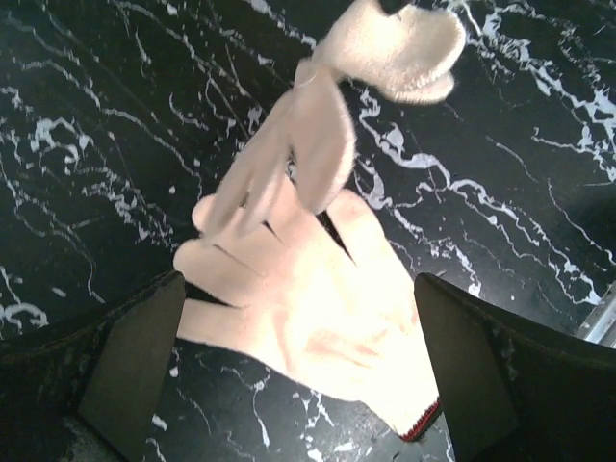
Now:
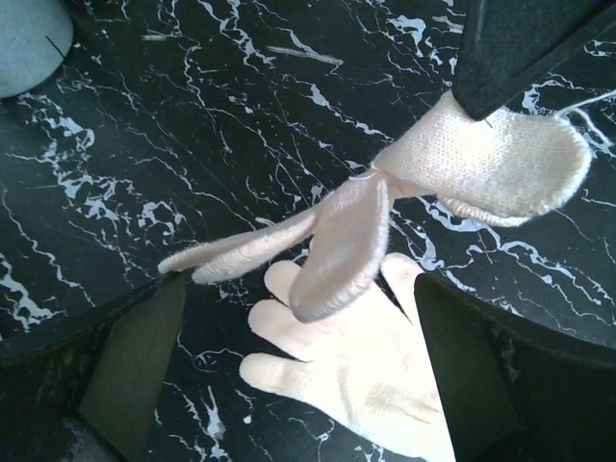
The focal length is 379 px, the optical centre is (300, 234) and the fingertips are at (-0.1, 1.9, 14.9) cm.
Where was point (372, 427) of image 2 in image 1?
[311, 374]
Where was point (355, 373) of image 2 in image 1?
[294, 319]
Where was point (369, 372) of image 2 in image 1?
[309, 317]
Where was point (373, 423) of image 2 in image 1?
[312, 369]
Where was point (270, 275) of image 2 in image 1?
[198, 212]
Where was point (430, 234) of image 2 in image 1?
[379, 169]
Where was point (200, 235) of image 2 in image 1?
[113, 163]
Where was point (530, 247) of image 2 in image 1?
[479, 187]
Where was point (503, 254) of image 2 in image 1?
[452, 193]
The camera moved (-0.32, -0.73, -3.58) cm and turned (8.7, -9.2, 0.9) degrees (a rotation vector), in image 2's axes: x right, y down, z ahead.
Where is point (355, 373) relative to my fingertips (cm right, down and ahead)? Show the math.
Same point in image 1: (294, 319)
Lens distortion: small, but there's too little parallax to triangulate reliably
Depth ≈ 27.8 cm
Right of the camera = (x - centre x) · depth / focal length = (355 - 300) · 27.8 / 379 = 4.0 cm
Down from the camera = (y - centre y) · depth / focal length = (373 - 234) · 27.8 / 379 = 10.2 cm
From the fingertips = (right, down, depth) - fingertips = (4.0, 10.2, 27.8) - (-0.1, 1.9, 14.9) = (4.1, 8.3, 12.9) cm
Between the fingers? no
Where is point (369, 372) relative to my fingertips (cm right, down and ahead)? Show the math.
Same point in image 1: (309, 317)
Lens distortion: small
Corrected for the turn = (309, 317) rotated by (-8.7, 9.2, -0.9) degrees = (375, 381)
Disparity in y = 381 - 372 = 9 px, too small to triangulate
Depth ≈ 27.8 cm
Right of the camera = (x - centre x) · depth / focal length = (369 - 300) · 27.8 / 379 = 5.1 cm
Down from the camera = (y - centre y) · depth / focal length = (372 - 234) · 27.8 / 379 = 10.1 cm
From the fingertips = (right, down, depth) - fingertips = (5.1, 10.1, 27.8) - (-0.1, 1.9, 14.9) = (5.2, 8.2, 12.9) cm
Between the fingers? no
